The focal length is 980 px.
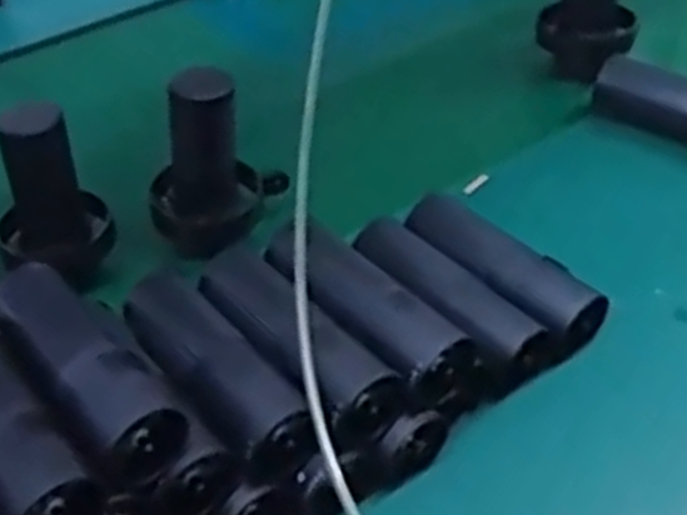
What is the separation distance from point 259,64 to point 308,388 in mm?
602

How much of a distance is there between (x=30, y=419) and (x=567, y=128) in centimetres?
65.8

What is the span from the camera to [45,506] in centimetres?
51.1

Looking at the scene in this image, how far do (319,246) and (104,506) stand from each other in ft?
0.718

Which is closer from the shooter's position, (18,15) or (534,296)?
(534,296)

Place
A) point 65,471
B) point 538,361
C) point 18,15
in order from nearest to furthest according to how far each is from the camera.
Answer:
point 65,471 < point 538,361 < point 18,15

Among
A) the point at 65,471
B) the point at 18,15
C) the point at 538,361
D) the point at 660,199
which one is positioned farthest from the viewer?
the point at 18,15

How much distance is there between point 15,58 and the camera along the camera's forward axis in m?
1.144

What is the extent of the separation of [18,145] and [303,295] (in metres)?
0.281

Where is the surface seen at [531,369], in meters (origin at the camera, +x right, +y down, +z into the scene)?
(0.134, 0.080, 0.749)

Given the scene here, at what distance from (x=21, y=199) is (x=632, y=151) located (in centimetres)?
57.5

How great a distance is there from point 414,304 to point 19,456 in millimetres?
284

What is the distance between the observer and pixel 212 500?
1.982 ft

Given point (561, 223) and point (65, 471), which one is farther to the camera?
point (561, 223)

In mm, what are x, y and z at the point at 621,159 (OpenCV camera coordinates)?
(261, -95, 972)

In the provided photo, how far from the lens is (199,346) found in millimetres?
637

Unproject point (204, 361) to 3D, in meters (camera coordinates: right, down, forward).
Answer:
(-0.090, 0.067, 0.631)

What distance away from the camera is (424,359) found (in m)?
0.651

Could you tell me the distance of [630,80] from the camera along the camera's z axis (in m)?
0.960

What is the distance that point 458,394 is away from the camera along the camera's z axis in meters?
0.684

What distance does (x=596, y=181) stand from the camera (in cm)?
94.9

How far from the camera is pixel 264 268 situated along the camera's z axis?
683 mm

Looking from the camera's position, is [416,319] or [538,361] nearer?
[416,319]
